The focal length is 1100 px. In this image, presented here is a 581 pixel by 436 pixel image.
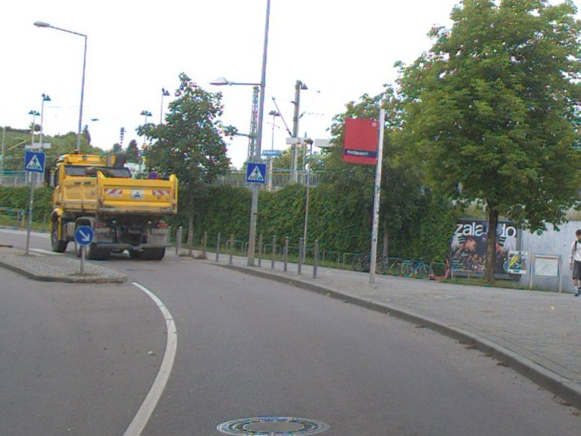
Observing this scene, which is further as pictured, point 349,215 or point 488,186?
point 349,215

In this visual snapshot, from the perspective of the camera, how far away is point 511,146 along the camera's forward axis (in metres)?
35.9

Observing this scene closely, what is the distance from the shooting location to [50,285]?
76.6 ft

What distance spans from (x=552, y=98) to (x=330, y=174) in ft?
62.1

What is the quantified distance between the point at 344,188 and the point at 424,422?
152 feet

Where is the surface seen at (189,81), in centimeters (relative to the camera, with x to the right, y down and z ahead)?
(-551, -717, 6170)

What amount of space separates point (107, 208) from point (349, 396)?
85.2ft

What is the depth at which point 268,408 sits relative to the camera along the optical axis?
362 inches

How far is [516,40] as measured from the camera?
38.9m

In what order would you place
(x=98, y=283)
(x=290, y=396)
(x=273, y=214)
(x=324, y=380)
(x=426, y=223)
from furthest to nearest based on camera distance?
(x=273, y=214) → (x=426, y=223) → (x=98, y=283) → (x=324, y=380) → (x=290, y=396)

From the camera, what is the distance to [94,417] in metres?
8.87

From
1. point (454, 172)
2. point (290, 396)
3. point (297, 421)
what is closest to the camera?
point (297, 421)

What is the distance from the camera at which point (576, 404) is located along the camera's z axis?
9.55 meters

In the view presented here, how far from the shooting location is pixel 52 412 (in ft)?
29.9

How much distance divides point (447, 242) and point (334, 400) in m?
46.4

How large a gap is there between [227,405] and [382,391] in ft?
5.35

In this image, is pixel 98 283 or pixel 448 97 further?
pixel 448 97

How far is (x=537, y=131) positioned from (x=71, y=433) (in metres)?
30.6

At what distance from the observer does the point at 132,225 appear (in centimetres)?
3617

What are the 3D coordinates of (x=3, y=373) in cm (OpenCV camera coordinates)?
(-284, 148, 1139)

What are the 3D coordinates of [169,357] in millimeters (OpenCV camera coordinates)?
(-1355, 1494, 12643)

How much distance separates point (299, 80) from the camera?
73.4 m

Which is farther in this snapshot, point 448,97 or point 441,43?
point 441,43
